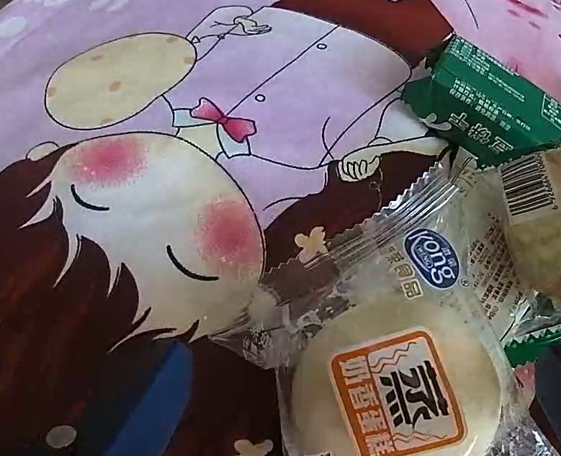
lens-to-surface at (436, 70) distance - 15 cm.
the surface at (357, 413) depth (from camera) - 9 cm.
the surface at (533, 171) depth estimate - 12 cm.
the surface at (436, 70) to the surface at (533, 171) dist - 6 cm.
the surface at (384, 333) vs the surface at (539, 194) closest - The surface at (384, 333).
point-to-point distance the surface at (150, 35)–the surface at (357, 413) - 18 cm.
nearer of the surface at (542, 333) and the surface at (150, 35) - The surface at (542, 333).
